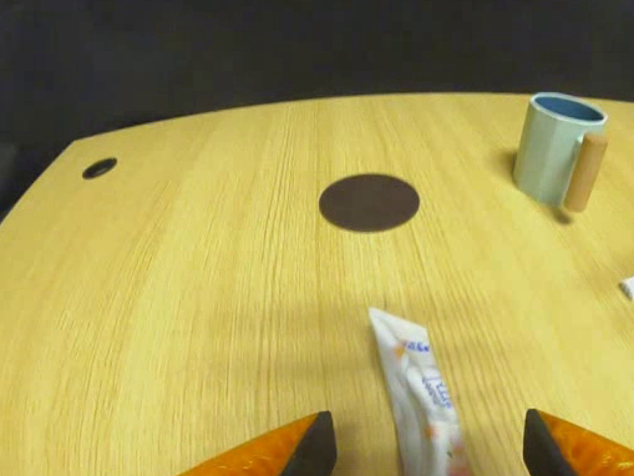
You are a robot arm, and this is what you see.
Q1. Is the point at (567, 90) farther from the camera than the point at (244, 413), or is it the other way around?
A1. The point at (567, 90)

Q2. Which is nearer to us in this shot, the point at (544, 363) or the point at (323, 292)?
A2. The point at (544, 363)

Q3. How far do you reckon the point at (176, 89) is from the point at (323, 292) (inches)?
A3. About 18.9 in

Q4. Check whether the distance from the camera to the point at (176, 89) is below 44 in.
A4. Yep

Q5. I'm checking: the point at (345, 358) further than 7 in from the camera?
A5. Yep

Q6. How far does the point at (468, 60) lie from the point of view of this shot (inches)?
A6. About 20.2 in

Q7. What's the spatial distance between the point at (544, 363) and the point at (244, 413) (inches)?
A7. About 7.2 in

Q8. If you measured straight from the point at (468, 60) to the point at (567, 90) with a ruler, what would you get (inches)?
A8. About 7.5 in

